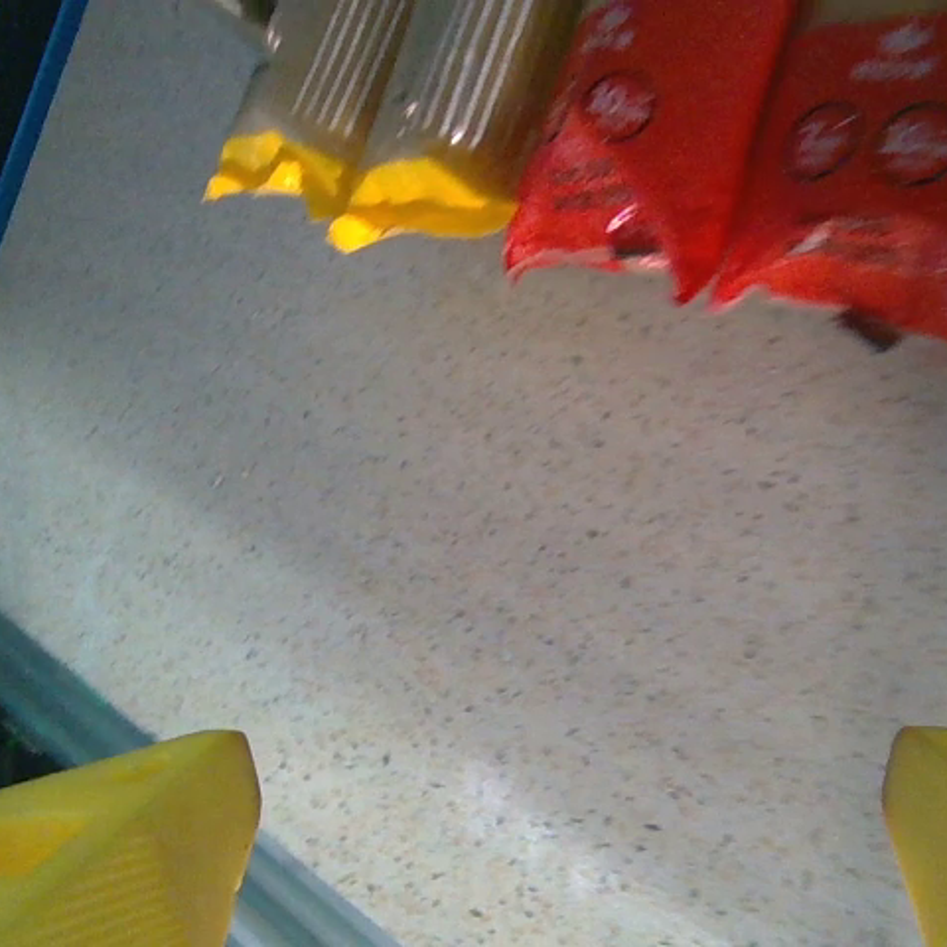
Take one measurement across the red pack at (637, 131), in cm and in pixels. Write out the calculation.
Real size ~ 5.6 cm
Edges: (555, 108), (745, 162)
Size in the image = sqrt((745 - 555)**2 + (162 - 108)**2) = 198 px
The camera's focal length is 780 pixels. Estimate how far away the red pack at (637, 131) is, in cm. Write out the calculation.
Distance = focal length * real size / size in the image = 780 * 5.6 / 198 = 22.1 cm
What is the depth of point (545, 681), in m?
0.308
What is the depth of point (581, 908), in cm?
28.5
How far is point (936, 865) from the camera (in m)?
0.082
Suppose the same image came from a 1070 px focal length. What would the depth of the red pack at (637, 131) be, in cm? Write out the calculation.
Distance = focal length * real size / size in the image = 1070 * 5.6 / 198 = 30.3 cm
